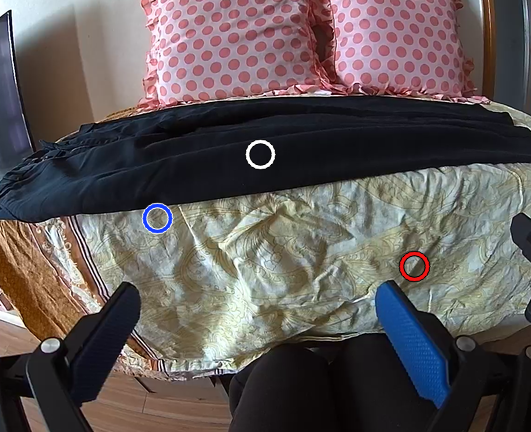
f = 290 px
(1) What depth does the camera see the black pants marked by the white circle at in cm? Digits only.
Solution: 25.3
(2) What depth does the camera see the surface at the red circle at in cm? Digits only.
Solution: 29.7
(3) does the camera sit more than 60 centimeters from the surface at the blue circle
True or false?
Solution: False
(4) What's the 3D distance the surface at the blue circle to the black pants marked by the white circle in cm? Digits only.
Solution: 12.0
